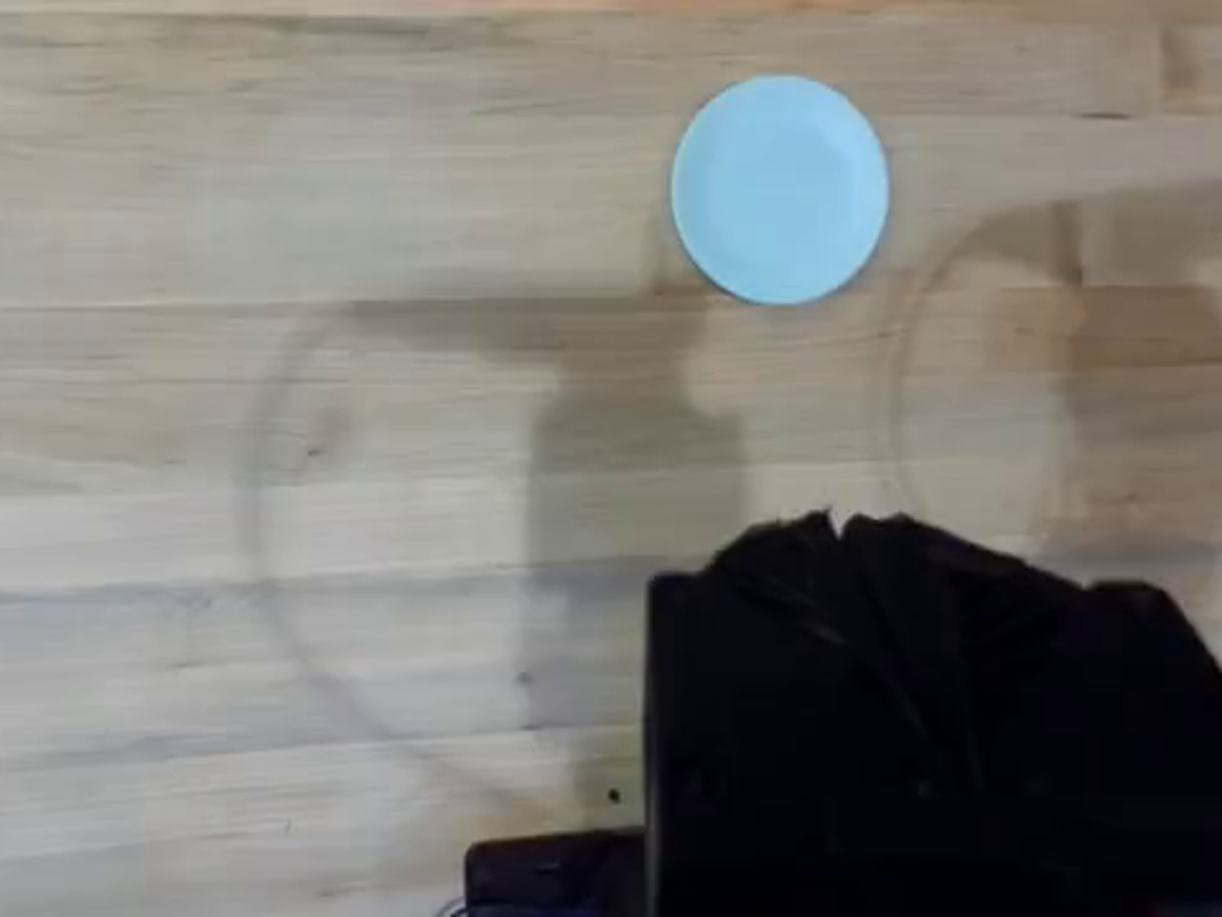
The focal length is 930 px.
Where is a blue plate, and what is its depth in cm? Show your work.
Position in the image: (780, 189)
Edges: (779, 77), (779, 304)
Apparent size = 304 - 77 = 227 px
Real size ~ 11.4 cm
Depth = focal length * real size / apparent size = 930 * 11.4 / 227 = 46.7 cm
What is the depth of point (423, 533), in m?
0.481
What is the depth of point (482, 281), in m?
0.472
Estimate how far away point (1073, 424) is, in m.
0.516
